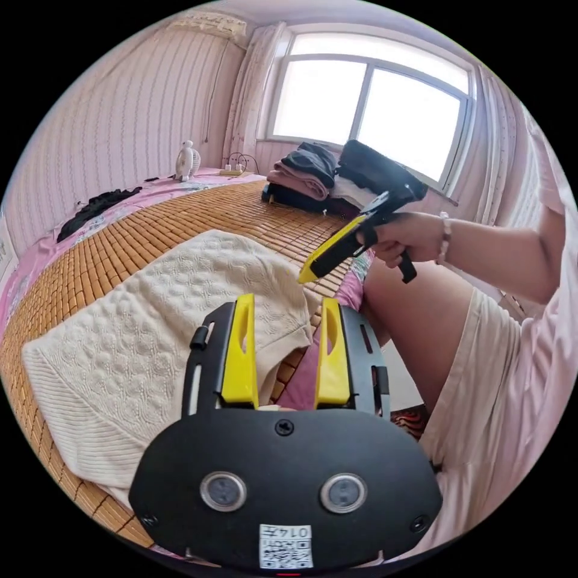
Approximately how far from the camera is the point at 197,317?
0.243 m

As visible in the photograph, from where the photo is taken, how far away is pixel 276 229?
57.9 centimetres

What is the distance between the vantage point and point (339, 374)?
0.228 ft

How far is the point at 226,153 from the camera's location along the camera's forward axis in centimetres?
183.6

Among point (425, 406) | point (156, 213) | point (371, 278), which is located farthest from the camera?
point (156, 213)

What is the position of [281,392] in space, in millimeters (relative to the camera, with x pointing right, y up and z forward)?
(-13, -140, 222)

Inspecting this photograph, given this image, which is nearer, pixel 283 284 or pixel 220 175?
pixel 283 284

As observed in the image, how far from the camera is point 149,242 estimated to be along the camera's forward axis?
0.415 m

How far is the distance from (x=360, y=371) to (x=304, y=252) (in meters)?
0.447

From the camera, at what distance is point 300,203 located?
765 mm

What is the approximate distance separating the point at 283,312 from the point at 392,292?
27.6 centimetres

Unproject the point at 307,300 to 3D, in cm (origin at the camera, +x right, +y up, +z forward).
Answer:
(3.3, -1.0, 33.9)

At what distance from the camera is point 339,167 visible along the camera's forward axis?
0.729 m

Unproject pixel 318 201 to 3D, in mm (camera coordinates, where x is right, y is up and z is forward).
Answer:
(137, 454, 754)

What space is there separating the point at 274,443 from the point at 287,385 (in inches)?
8.17

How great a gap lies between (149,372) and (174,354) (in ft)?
0.157

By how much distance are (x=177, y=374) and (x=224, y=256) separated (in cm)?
24.1

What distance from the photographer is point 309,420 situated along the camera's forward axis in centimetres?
4.8

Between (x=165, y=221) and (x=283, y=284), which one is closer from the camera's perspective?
(x=283, y=284)

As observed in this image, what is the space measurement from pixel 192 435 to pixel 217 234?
412mm

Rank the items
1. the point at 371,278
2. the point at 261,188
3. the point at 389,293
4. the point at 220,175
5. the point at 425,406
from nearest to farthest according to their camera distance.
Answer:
the point at 425,406
the point at 389,293
the point at 371,278
the point at 261,188
the point at 220,175

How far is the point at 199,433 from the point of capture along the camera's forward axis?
0.041m

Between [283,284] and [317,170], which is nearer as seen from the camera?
[283,284]
